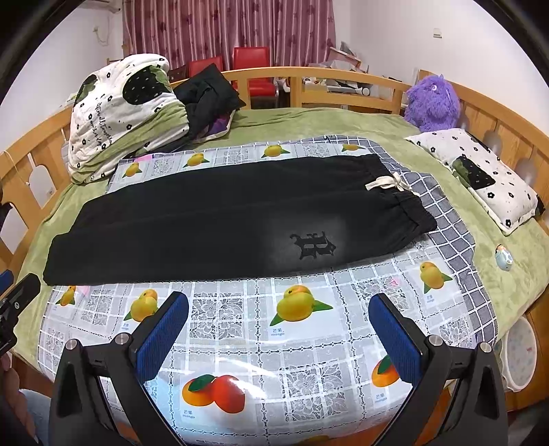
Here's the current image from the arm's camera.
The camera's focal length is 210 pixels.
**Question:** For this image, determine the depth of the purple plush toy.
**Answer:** Close to 29 inches.

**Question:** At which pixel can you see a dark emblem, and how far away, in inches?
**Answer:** (313, 244), 14 inches

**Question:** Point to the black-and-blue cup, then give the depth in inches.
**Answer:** There isn't a black-and-blue cup in this view.

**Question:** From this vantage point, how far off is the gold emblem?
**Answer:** I can't tell, because I don't see any gold emblem.

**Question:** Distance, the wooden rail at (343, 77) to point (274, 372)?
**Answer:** I get 50 inches.

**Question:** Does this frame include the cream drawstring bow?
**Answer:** Yes

